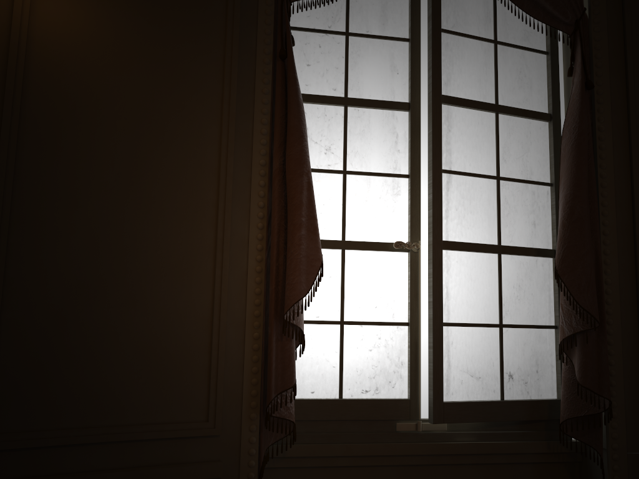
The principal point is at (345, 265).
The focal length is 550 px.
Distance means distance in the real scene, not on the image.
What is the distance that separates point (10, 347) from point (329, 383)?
3.67 ft

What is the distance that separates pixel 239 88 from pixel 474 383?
4.76 feet

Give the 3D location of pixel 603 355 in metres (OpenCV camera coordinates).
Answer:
(0.96, 0.34, 2.06)

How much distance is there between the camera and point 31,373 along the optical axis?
161 cm

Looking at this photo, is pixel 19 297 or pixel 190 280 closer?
pixel 19 297

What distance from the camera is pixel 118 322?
1747 millimetres

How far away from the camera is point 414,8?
8.05ft

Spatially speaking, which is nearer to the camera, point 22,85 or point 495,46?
point 22,85

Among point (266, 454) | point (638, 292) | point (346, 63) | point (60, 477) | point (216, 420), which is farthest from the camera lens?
point (346, 63)

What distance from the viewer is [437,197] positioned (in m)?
2.24

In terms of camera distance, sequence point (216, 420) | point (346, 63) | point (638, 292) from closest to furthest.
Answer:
1. point (216, 420)
2. point (638, 292)
3. point (346, 63)

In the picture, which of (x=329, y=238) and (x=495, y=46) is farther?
(x=495, y=46)

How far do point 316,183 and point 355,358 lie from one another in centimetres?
74

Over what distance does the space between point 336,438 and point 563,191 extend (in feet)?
4.31

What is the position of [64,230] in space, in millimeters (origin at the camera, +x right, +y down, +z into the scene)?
(-860, -106, 1697)

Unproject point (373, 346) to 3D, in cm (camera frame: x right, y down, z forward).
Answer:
(12, 33, 226)

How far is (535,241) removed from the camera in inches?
94.5

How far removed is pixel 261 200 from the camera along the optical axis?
198 cm

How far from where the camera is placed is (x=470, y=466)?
226 cm

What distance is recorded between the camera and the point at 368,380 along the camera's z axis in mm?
2239

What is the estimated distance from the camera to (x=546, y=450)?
2.27 m

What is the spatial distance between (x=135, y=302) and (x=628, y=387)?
71.4 inches

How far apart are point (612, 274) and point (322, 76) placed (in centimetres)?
144
